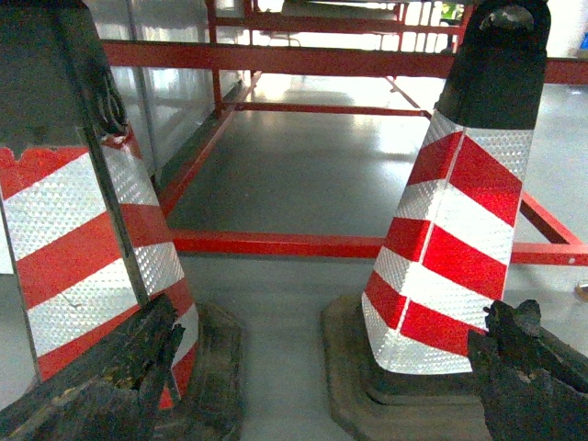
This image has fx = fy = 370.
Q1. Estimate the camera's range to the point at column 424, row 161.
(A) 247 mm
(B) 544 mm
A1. (B) 544 mm

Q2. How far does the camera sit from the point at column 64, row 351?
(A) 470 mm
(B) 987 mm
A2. (A) 470 mm

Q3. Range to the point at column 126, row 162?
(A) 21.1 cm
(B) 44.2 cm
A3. (B) 44.2 cm

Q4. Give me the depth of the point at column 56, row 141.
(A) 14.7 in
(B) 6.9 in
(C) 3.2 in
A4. (A) 14.7 in

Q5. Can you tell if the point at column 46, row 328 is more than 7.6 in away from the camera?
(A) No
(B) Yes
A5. (B) Yes

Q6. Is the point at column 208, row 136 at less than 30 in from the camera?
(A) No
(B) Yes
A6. (A) No

